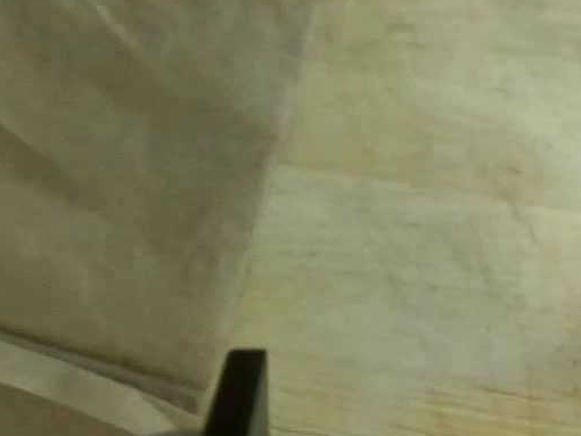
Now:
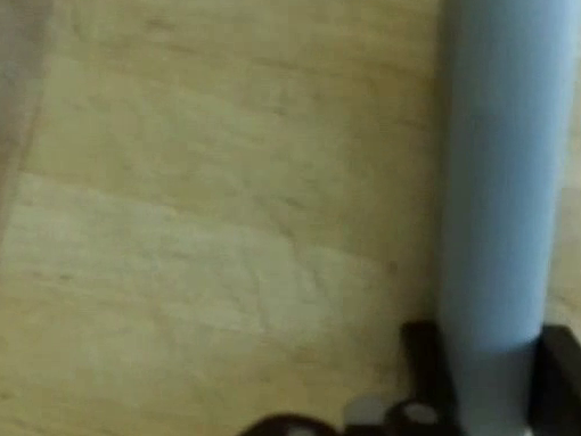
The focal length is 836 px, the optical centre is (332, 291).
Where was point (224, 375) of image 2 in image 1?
[450, 328]
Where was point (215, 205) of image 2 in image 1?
[445, 178]
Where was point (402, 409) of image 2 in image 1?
on the gripper
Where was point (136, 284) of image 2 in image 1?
[374, 253]
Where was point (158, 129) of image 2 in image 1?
[397, 116]
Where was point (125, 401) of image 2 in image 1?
[363, 358]
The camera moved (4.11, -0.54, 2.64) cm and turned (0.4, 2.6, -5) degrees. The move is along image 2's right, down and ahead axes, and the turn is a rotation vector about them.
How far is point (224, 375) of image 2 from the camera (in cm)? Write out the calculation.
Same point in image 1: (450, 328)
Lens distortion: small
With the camera's turn undone = (450, 328) rotated by (-0.4, -2.6, 5) degrees = (408, 342)
Parallax in x = 408 - 224 = 184 px
Pixels from centre = 408 - 332 = 76 px
Depth = (focal length · move right - pixels from centre · move ahead) / parallax = (836 · 4.11 - 76 · 2.64) / 184 = (3435.96 - 200.64) / 184 = 3235.32 / 184 = 17.6 cm
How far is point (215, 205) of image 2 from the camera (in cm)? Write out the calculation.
Same point in image 1: (445, 178)
Lens distortion: small
With the camera's turn undone = (445, 178) rotated by (-0.4, -2.6, 5) degrees = (416, 193)
Parallax in x = 416 - 215 = 201 px
Pixels from centre = 416 - 332 = 84 px
Depth = (focal length · move right - pixels from centre · move ahead) / parallax = (836 · 4.11 - 84 · 2.64) / 201 = (3435.96 - 221.76) / 201 = 3214.2 / 201 = 16.0 cm
